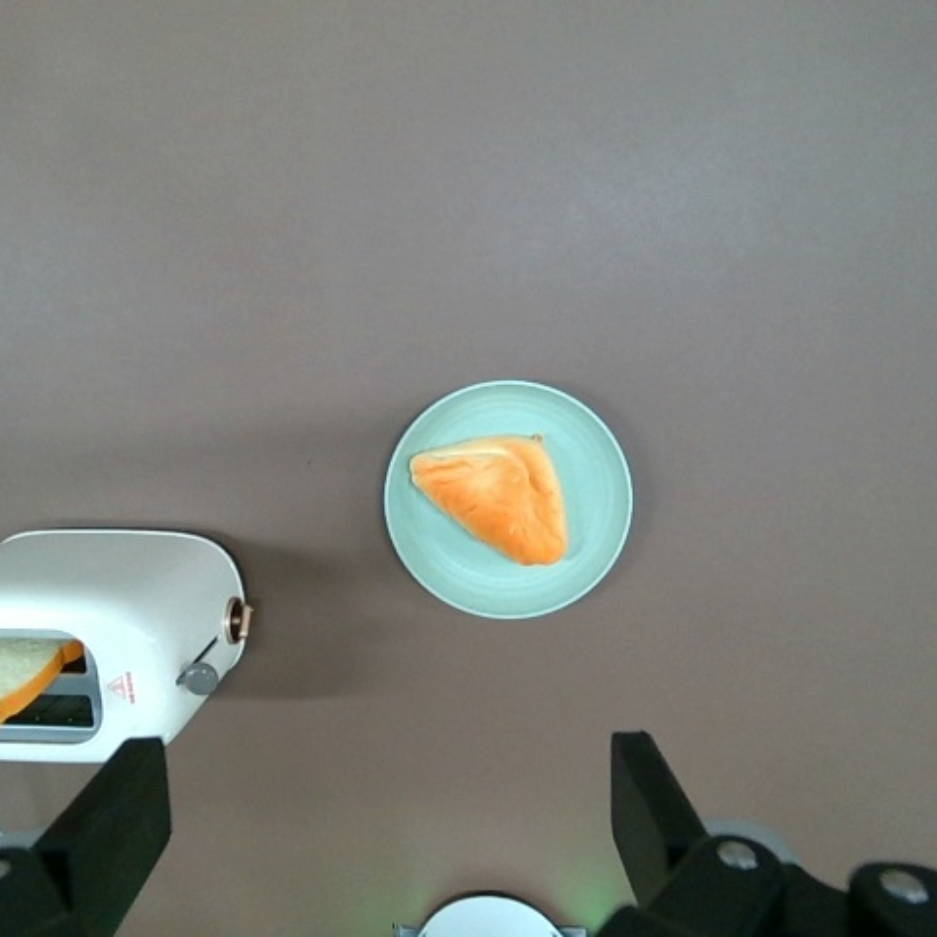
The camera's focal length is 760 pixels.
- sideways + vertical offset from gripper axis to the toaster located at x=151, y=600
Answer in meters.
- 0.200 meters to the left, then 0.087 meters down.
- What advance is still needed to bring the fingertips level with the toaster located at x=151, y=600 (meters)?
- 0.369 meters.
